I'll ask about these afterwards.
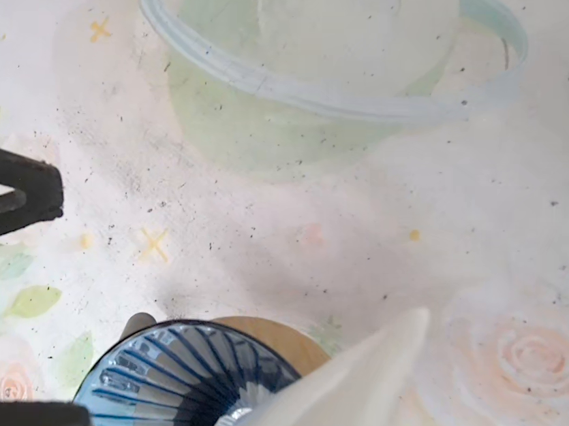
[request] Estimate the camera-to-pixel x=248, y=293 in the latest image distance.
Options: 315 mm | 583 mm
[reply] 315 mm
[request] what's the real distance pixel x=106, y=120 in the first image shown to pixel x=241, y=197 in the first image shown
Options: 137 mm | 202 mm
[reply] 137 mm
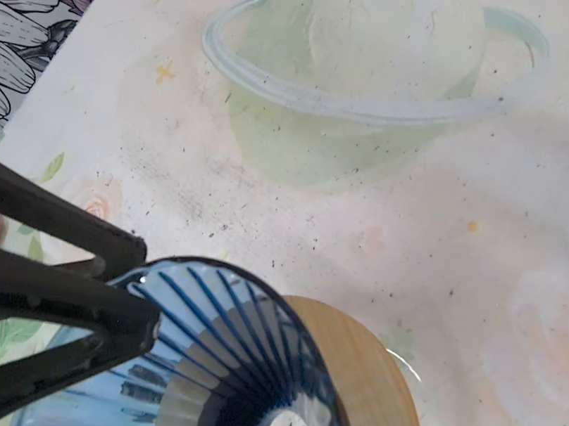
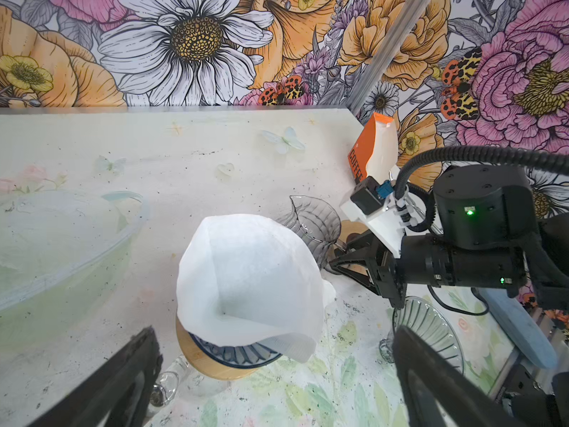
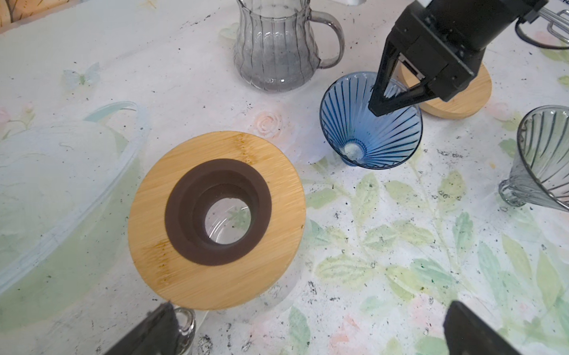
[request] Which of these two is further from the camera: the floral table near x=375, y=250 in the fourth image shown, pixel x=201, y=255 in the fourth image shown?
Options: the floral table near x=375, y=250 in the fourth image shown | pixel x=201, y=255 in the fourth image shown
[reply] the floral table near x=375, y=250 in the fourth image shown
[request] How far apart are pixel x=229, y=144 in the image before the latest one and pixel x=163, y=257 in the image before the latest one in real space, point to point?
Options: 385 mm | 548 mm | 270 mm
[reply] 270 mm
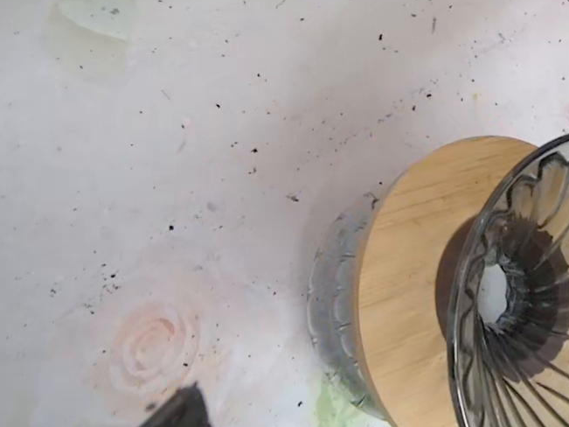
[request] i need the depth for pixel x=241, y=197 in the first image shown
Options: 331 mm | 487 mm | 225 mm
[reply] 331 mm
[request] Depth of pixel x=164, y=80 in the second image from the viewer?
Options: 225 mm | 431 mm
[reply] 431 mm
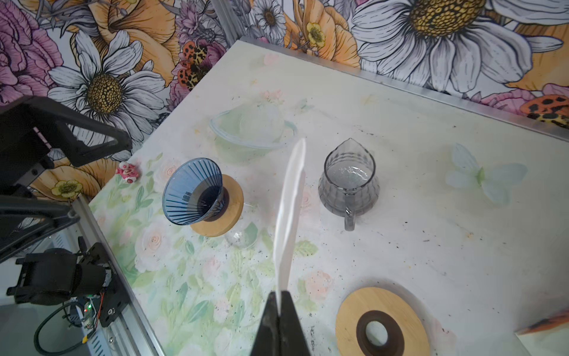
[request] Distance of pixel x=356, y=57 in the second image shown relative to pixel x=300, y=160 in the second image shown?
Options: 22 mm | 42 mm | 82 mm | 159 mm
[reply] 82 mm
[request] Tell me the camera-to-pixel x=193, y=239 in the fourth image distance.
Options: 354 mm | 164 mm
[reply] 164 mm
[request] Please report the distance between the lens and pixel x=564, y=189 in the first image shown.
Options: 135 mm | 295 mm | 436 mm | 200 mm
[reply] 295 mm
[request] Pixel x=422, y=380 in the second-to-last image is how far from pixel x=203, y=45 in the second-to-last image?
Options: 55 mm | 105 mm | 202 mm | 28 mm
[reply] 202 mm
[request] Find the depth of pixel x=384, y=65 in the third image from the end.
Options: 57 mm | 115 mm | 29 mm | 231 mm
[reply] 231 mm
